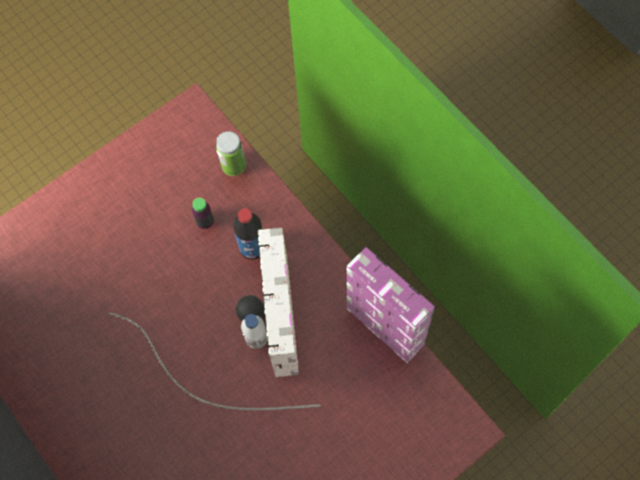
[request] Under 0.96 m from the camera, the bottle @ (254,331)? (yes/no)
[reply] No
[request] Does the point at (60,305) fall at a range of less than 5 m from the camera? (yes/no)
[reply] Yes
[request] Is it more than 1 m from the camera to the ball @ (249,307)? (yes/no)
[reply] Yes
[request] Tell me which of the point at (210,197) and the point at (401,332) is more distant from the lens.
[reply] The point at (210,197)
